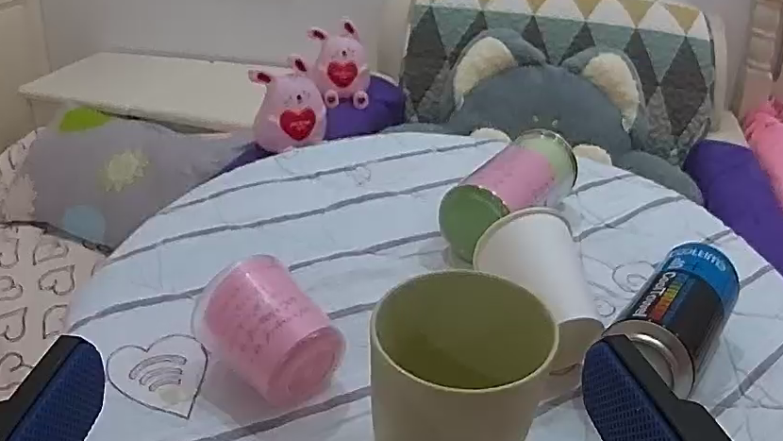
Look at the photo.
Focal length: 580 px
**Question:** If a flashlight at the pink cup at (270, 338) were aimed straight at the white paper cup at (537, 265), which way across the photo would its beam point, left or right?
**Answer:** right

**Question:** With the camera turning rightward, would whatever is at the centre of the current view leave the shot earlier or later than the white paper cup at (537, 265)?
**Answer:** earlier

